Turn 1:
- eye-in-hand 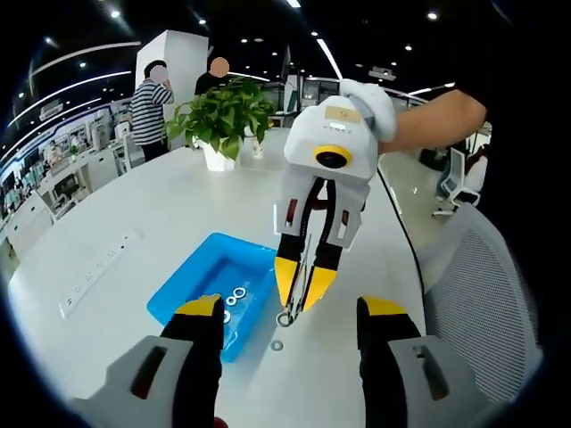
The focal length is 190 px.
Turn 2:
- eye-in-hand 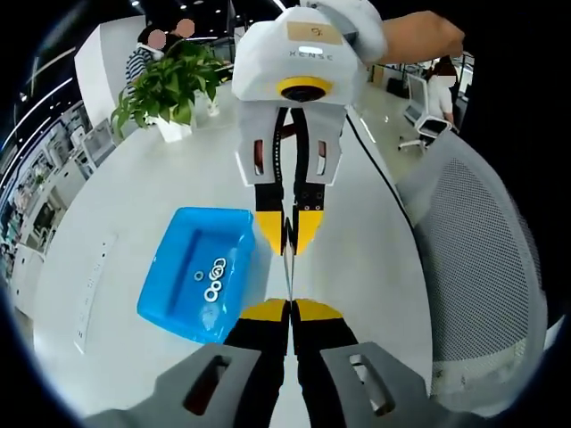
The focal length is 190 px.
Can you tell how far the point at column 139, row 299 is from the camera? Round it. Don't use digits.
Fifteen centimetres.
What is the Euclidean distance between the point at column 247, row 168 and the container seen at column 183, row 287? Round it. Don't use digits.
Twenty centimetres.
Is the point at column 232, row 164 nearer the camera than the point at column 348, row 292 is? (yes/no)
No.
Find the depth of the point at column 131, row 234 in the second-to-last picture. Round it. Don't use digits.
Thirty-three centimetres.
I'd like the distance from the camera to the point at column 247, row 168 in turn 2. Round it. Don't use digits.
Fourteen centimetres.
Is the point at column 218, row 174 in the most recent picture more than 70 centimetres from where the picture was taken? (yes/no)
No.
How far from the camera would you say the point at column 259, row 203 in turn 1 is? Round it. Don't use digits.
Forty-seven centimetres.
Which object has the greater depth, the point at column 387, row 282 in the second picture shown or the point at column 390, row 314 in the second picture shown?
The point at column 387, row 282 in the second picture shown.
